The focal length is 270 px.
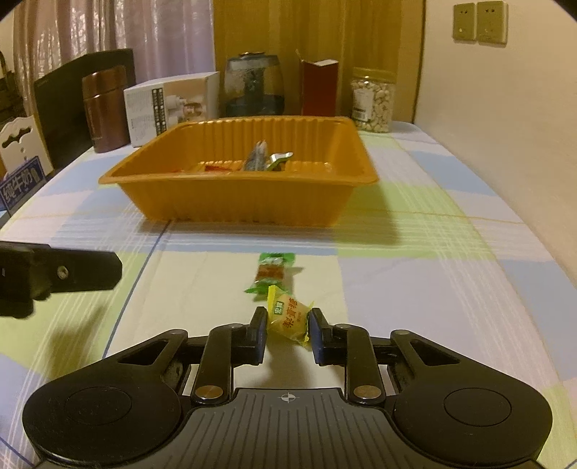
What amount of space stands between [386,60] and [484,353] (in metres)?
0.64

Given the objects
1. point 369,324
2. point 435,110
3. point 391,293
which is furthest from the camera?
point 435,110

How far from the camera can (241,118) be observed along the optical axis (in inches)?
14.29

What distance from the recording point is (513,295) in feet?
0.60

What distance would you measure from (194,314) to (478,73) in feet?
1.83

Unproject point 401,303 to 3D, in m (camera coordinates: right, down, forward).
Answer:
(0.085, 0.040, 0.187)

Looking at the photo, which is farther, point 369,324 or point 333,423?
point 369,324

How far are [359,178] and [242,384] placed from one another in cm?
16.8

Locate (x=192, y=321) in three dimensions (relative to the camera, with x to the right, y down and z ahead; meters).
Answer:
(-0.067, 0.050, 0.178)

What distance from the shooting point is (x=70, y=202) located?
12.59 inches

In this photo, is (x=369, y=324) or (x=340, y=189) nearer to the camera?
(x=369, y=324)

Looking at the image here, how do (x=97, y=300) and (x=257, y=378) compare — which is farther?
(x=97, y=300)

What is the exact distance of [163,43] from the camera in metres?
1.03

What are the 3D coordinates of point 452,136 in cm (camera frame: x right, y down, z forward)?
(34.0, -23.2, 44.5)

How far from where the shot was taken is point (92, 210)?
0.980ft

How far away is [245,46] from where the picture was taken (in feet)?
1.59

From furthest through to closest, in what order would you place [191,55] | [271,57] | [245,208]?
1. [191,55]
2. [271,57]
3. [245,208]

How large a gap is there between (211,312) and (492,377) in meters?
0.17

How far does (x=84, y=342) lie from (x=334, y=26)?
0.70 m

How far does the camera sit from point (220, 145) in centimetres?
37.8

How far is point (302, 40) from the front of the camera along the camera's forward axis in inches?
18.88

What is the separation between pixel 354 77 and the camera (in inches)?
18.30

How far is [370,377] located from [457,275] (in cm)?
19.3
